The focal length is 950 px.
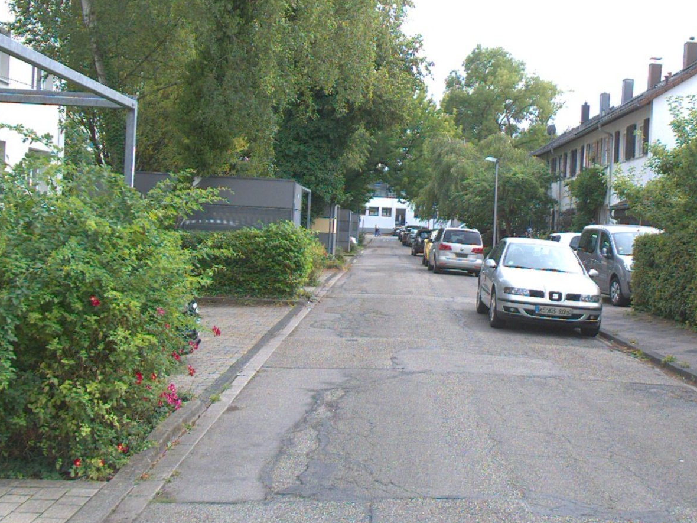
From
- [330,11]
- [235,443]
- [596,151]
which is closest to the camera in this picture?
[235,443]

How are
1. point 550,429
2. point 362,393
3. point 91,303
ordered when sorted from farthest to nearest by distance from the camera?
point 362,393, point 550,429, point 91,303

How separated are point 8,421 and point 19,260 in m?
0.92

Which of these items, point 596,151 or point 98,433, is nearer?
point 98,433

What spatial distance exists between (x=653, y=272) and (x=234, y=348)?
916 cm

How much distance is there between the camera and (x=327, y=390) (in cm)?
907

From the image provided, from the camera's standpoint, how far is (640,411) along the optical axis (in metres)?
8.49

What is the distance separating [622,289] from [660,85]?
20.4 metres

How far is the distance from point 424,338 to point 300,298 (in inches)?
234

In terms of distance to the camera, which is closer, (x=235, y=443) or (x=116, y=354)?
(x=116, y=354)

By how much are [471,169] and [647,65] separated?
10.2 meters

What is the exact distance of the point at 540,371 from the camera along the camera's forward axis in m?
10.5

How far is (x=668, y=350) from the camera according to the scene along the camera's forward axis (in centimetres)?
1251

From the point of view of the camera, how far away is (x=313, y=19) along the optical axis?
1706 cm

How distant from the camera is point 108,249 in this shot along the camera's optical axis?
6278 mm

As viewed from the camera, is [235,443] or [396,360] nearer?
[235,443]

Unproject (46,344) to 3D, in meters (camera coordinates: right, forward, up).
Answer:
(-1.88, 6.12, -0.49)

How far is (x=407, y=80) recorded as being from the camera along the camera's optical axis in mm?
33545

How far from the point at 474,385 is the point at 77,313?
456 cm

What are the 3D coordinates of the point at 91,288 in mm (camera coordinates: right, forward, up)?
(-1577, 6022, -154)

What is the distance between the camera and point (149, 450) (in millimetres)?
6342

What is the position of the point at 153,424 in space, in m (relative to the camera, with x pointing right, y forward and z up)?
(-1.40, 7.06, -1.12)

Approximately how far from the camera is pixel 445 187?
50.4m
